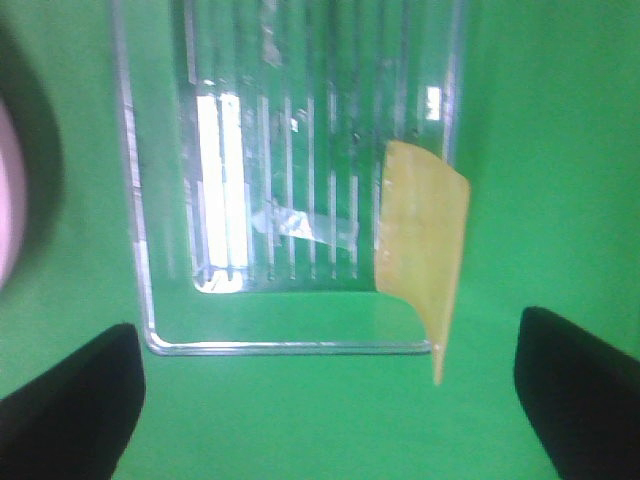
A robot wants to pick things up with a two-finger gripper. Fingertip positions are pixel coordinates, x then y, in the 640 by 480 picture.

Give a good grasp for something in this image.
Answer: [[377, 253], [478, 255]]

